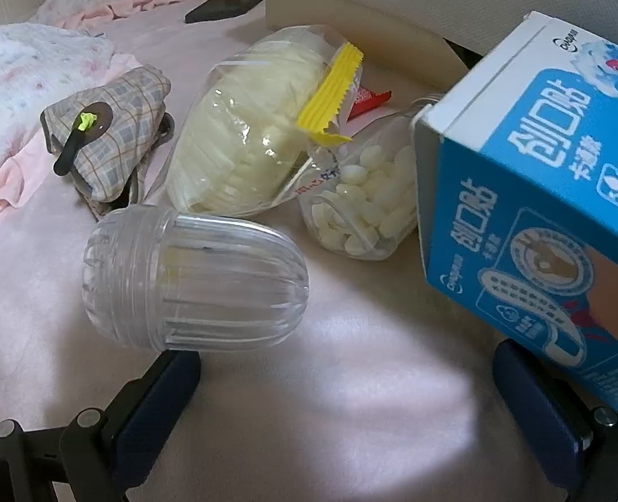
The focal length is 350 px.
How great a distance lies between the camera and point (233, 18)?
324mm

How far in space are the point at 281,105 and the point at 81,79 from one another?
0.24 m

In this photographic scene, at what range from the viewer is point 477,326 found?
0.10 m

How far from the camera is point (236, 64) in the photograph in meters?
0.11

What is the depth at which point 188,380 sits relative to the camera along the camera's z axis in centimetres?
9.7

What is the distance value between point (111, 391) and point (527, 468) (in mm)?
136

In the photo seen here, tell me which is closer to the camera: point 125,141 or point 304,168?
point 304,168

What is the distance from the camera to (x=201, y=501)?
8.0 centimetres

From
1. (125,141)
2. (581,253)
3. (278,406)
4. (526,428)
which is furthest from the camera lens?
(125,141)

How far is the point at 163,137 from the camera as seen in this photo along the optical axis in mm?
179

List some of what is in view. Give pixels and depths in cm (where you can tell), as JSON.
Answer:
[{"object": "folded plaid cloth", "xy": [119, 131], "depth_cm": 13.5}, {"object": "blue band-aid box", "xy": [610, 211]}, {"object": "clear ribbed plastic jar", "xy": [193, 282]}]

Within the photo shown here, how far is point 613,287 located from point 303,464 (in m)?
0.09

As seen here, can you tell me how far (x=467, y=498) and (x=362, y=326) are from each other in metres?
0.06

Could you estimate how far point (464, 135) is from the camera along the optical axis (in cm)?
5.8

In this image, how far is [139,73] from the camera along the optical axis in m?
0.16

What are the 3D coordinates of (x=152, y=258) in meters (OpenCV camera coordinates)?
(-0.042, 0.002, 0.087)

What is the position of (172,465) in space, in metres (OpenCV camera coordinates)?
(-0.043, 0.065, 0.087)
